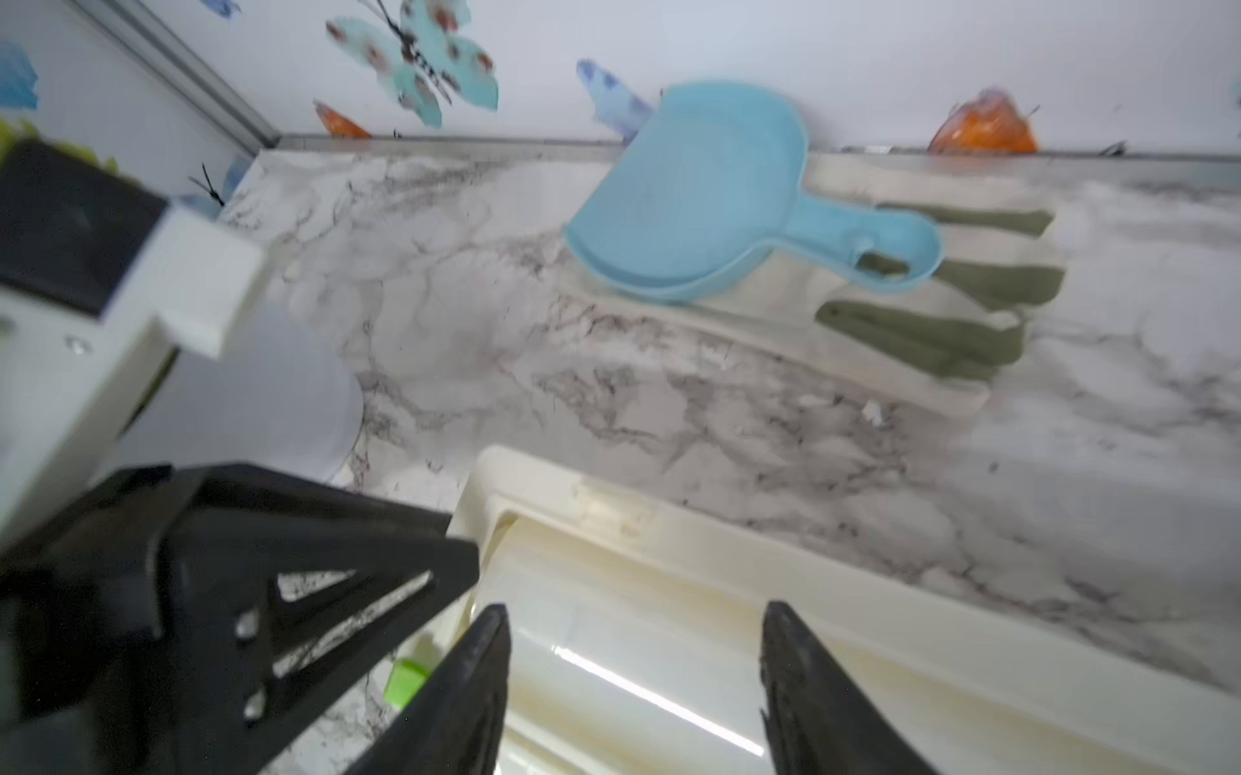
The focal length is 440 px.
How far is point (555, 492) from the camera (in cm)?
16.3
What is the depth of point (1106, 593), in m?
0.174
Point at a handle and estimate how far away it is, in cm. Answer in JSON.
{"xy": [834, 232], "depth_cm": 21.6}
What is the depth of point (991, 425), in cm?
20.4
